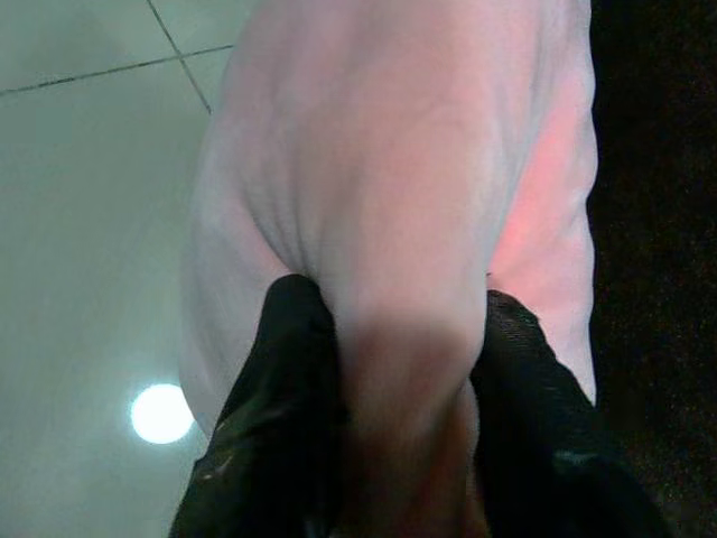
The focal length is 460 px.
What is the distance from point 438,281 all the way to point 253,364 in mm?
29

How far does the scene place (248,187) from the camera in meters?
0.11

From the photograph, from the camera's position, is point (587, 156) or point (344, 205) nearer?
point (344, 205)

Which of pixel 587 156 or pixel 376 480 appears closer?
pixel 376 480

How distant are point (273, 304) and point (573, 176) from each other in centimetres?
8.1

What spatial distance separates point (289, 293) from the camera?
0.252 ft

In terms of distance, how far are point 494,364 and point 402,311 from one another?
1.7cm

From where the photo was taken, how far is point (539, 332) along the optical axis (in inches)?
2.84

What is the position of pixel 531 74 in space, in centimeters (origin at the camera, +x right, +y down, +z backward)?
(3.1, -3.4, -8.4)

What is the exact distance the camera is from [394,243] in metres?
0.06

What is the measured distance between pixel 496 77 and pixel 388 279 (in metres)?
0.04

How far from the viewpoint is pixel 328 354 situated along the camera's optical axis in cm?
6.5

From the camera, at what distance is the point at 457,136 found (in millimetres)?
67

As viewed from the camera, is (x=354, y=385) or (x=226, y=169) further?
(x=226, y=169)

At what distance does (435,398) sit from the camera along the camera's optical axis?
6.2cm

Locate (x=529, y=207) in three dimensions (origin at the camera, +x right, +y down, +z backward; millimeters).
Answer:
(39, -12, -105)

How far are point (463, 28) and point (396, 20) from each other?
0.039ft

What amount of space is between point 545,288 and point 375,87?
0.202 feet

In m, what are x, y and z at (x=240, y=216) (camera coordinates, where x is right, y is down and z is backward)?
(-0.030, -0.011, -0.114)

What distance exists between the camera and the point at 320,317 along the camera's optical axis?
0.07m

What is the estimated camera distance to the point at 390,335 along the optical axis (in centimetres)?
6.3
